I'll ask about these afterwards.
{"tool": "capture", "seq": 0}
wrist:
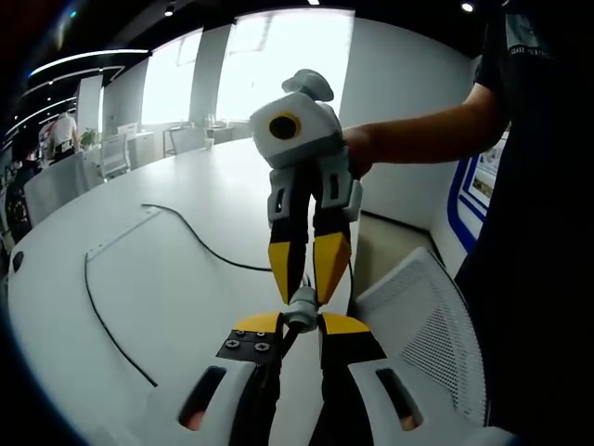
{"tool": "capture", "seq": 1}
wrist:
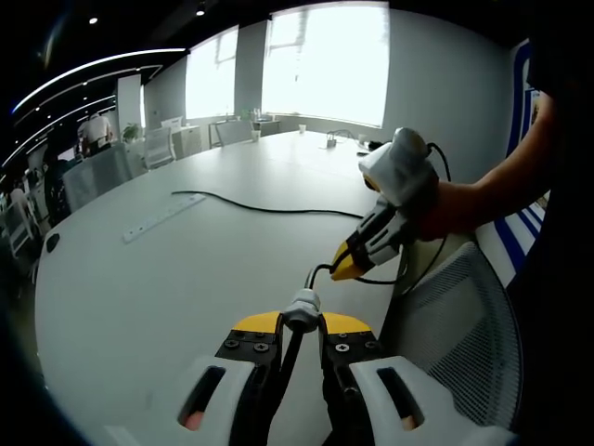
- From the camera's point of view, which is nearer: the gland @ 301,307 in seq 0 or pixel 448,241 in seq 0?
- The gland @ 301,307 in seq 0
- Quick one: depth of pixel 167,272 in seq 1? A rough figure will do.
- Around 0.3 m
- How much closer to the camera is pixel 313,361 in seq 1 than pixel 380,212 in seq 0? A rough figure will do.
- 2.1 m
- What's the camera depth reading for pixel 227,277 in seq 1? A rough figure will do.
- Around 0.3 m
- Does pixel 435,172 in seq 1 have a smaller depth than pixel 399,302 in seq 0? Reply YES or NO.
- YES
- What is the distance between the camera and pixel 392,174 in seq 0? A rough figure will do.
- Around 2.1 m
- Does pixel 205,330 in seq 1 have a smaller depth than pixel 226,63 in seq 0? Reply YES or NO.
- YES
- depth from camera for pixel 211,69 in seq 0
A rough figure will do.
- Around 2.2 m
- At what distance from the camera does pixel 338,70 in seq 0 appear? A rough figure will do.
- Around 1.8 m
